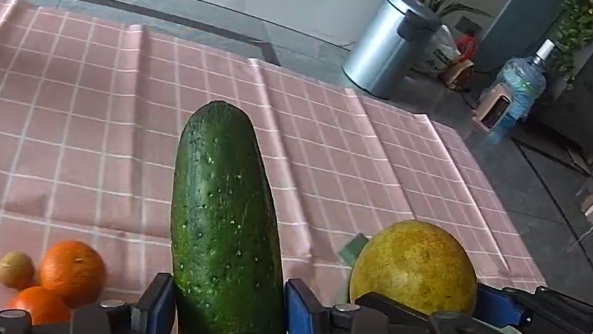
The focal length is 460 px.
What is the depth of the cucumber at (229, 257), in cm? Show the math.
Physical size ≈ 3.4 cm
Edge pixels: (172, 261), (281, 255)
Apparent size = sqrt((281 - 172)^2 + (261 - 255)^2) = 109 px
Distance from the camera = focal length * physical size / apparent size = 460 * 3.4 / 109 = 14.3 cm
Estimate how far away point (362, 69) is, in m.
1.726
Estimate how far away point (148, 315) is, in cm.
11.1
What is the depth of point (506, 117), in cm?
217.1
